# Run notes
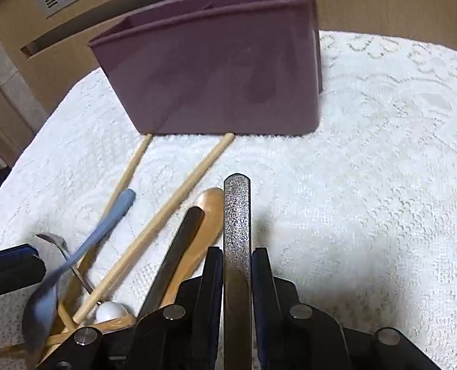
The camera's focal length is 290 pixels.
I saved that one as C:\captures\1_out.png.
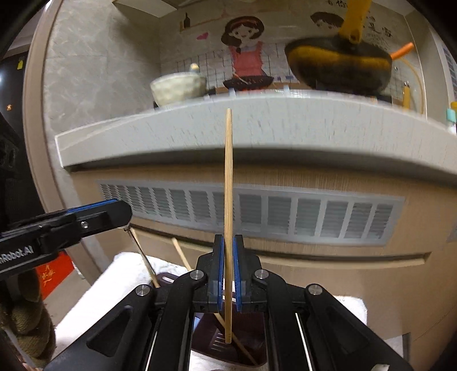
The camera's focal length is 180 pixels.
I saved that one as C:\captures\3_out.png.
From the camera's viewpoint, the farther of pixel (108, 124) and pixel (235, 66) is pixel (235, 66).
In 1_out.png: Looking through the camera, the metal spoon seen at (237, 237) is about 5 inches away.
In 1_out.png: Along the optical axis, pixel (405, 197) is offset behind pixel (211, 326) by 3 inches.
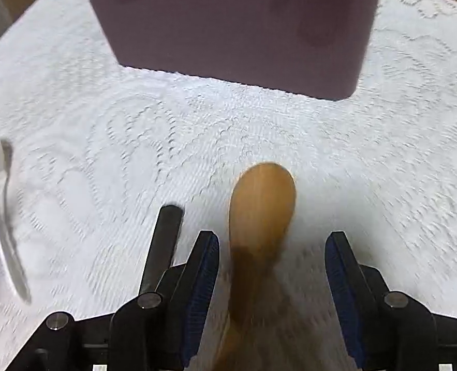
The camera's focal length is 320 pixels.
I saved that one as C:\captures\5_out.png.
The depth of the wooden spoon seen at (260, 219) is 5 inches.
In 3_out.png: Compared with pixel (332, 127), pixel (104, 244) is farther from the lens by 14 inches.
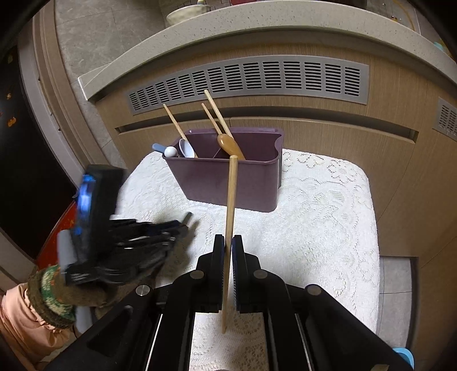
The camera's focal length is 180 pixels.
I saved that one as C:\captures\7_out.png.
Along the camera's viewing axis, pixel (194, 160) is 10 inches out.
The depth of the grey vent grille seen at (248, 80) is 11 inches.
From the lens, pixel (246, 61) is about 10 inches away.
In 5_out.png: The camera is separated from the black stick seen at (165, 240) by 6 inches.
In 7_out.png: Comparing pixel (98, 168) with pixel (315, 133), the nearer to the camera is pixel (98, 168).
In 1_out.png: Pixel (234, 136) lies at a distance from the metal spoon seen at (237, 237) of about 5 inches.
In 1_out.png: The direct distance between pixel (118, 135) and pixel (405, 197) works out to 11 inches.
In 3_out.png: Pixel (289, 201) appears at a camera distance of 8 inches.
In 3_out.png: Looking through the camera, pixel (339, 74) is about 9 inches away.
